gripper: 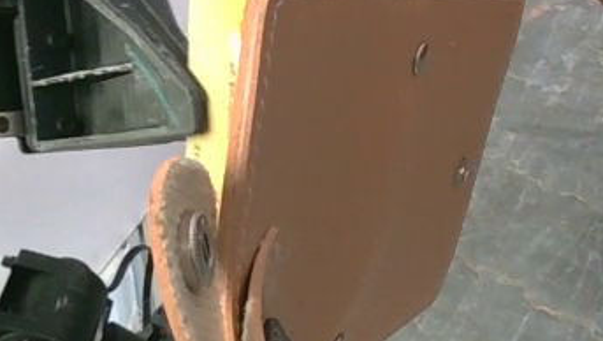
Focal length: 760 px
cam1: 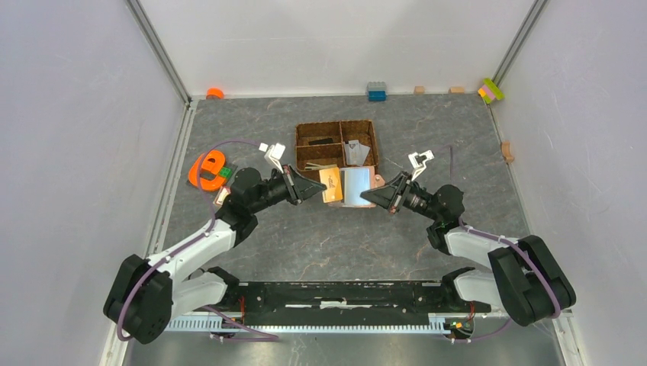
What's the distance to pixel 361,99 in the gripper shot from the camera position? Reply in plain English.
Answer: Its depth is about 15.7 cm.
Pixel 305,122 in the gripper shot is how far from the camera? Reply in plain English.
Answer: Its depth is about 13.7 cm.
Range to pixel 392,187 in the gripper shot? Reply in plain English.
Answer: I'd estimate 18.2 cm.
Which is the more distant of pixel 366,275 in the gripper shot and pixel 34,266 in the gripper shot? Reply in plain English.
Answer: I think pixel 34,266 in the gripper shot.
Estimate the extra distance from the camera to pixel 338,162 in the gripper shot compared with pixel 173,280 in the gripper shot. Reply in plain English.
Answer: Roughly 5.3 cm farther from the camera.
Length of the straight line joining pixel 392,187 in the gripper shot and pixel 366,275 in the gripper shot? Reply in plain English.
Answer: It's about 2.2 cm.
